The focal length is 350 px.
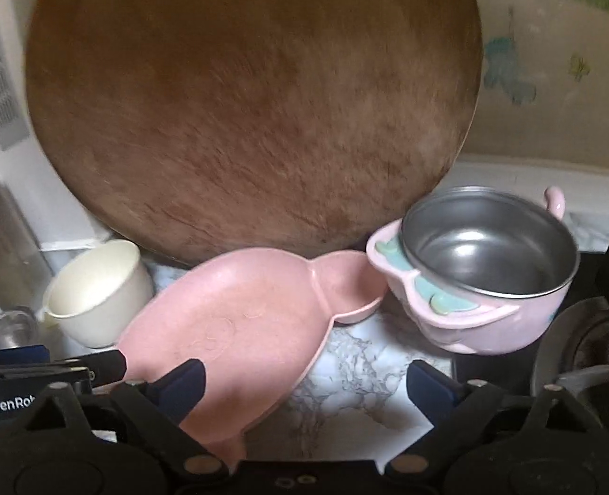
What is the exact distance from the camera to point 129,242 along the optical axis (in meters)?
0.334

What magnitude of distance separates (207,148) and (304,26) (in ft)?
0.402

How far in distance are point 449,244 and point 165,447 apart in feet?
0.803

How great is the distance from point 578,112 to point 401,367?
35.2 cm

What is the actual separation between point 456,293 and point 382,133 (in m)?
0.134

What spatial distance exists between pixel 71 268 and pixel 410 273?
345 millimetres

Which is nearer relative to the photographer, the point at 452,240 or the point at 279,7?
the point at 279,7

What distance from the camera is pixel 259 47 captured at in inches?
8.56

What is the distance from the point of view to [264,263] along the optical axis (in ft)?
1.026

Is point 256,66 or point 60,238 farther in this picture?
point 60,238

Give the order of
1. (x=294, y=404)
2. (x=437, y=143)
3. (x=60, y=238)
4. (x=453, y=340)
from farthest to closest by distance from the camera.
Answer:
(x=60, y=238) → (x=437, y=143) → (x=294, y=404) → (x=453, y=340)

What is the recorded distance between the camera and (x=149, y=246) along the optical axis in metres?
0.343

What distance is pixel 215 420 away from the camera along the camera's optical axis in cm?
21.8

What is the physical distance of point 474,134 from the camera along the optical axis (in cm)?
34.9

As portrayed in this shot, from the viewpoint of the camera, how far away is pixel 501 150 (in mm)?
350

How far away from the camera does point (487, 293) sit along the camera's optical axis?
167 mm

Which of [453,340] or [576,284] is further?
[576,284]

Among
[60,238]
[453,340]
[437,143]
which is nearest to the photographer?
[453,340]

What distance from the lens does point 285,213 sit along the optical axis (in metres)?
0.304

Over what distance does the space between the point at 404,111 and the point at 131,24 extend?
0.712ft

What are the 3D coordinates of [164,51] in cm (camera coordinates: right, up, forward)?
(-10.4, 15.0, 21.9)

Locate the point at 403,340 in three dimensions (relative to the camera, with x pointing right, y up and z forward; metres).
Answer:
(0.076, -0.070, 0.255)

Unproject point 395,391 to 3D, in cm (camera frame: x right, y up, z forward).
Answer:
(6.2, -9.7, 22.0)
